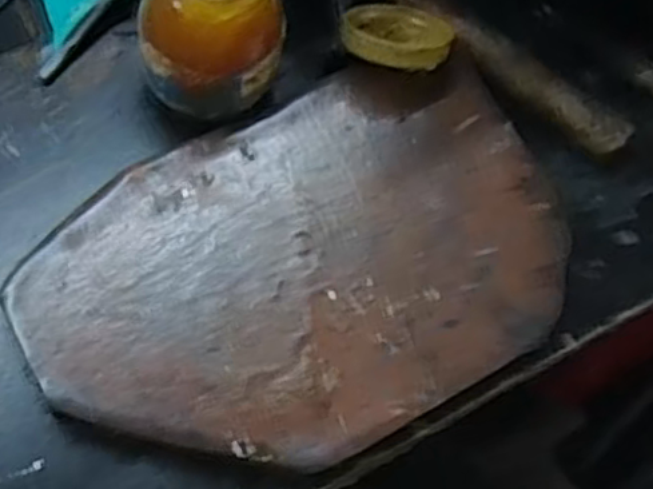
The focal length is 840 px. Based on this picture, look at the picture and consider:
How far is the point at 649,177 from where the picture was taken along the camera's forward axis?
488 mm

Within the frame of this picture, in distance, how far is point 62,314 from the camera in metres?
0.379

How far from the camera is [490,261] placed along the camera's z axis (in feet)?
1.428

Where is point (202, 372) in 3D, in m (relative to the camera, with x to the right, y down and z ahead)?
(-0.057, 0.059, 0.382)

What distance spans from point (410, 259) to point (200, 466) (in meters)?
0.146

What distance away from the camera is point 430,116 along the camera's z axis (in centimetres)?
46.3

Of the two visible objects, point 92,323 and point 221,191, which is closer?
point 92,323

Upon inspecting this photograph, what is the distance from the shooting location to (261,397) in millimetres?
385

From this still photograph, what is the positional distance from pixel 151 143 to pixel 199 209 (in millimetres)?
55

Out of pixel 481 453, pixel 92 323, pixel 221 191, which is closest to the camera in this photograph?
pixel 92 323

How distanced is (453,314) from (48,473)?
0.685 feet

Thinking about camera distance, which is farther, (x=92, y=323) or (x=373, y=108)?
(x=373, y=108)

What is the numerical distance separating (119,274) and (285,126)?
11.8 centimetres

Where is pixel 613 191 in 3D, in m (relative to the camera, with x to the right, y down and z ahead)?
(0.147, -0.025, 0.477)

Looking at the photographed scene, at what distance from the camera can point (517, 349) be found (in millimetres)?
416

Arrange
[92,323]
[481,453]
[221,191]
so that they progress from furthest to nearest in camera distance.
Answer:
[481,453] → [221,191] → [92,323]

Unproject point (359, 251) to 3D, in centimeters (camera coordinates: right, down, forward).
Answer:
(1.5, 0.5, 42.2)

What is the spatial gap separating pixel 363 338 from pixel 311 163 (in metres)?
0.096

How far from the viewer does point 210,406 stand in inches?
14.85

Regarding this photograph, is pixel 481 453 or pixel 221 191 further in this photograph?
pixel 481 453

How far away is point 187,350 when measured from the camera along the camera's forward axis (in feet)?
1.282

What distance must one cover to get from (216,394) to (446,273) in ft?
0.431

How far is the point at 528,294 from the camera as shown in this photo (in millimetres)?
429
